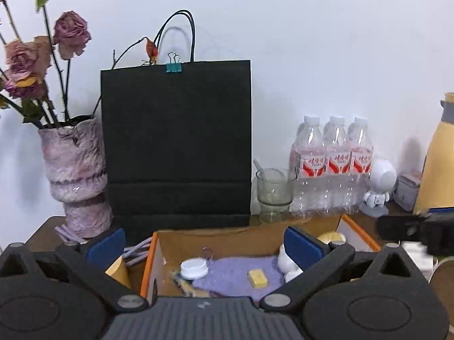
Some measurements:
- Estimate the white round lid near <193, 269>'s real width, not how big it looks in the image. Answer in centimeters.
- Around 4.2 centimeters
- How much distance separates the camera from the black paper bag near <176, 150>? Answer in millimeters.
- Around 410 millimeters
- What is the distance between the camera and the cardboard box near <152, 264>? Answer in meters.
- Around 0.318 meters
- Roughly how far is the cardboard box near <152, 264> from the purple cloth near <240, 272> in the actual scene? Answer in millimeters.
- Around 136 millimeters
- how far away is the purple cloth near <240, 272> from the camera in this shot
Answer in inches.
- Around 14.2 inches
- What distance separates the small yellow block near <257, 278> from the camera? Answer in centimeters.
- Around 34.5 centimeters
